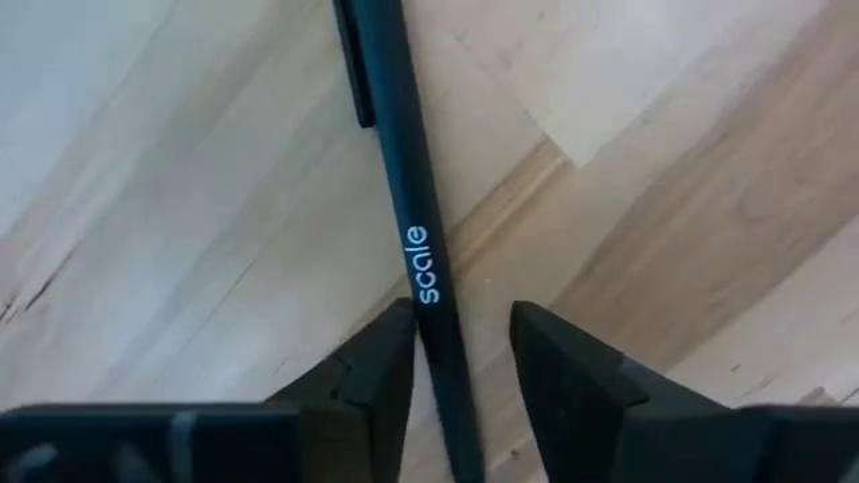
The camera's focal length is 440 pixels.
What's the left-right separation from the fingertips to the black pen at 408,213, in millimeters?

Should be 15 millimeters left.

